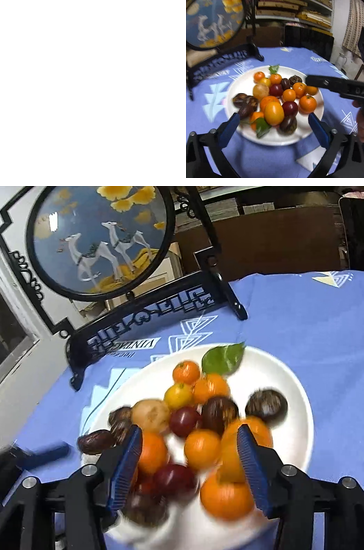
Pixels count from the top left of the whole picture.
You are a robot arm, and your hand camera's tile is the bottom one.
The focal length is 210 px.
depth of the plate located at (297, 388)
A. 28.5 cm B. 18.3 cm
B
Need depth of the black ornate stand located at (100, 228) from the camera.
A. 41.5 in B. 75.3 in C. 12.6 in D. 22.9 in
C
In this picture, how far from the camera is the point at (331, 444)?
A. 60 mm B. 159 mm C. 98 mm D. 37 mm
B
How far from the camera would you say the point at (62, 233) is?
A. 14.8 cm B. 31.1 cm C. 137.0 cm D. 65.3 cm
B
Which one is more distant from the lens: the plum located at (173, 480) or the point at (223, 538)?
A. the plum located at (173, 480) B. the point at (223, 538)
A
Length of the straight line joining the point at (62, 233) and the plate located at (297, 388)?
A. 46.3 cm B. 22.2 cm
A
